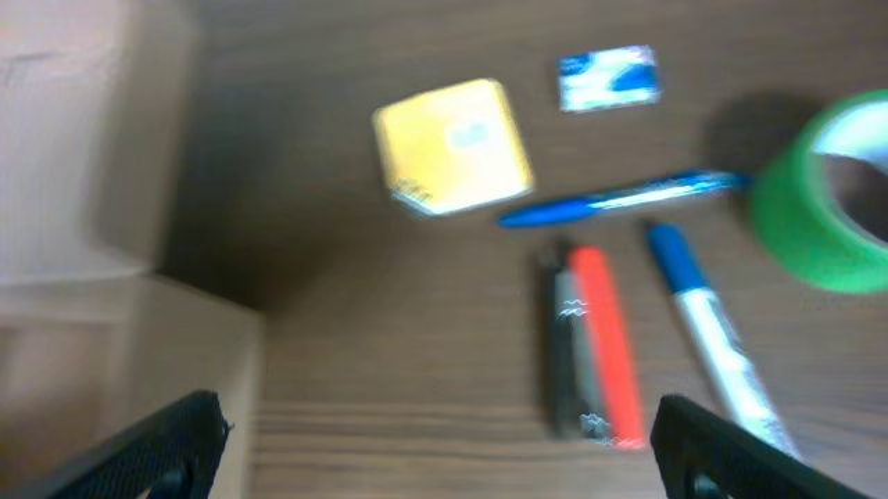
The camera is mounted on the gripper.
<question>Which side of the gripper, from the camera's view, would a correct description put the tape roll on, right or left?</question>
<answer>right</answer>
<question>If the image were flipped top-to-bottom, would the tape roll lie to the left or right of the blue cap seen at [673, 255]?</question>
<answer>right</answer>
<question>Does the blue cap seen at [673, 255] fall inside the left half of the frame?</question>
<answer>no</answer>
